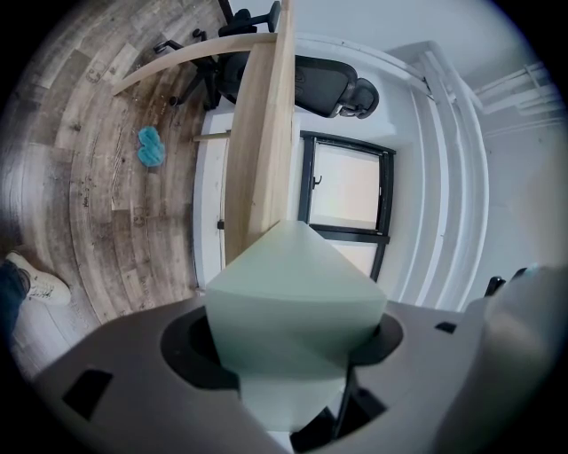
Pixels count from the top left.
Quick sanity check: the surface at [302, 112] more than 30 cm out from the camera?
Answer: Yes.
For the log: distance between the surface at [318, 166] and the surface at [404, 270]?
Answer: 119.0 cm.
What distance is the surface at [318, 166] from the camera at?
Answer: 109.8 cm.
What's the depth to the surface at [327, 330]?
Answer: 6.2 cm.
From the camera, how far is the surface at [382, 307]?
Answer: 6.2 cm.
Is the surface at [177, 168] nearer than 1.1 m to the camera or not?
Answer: Yes.
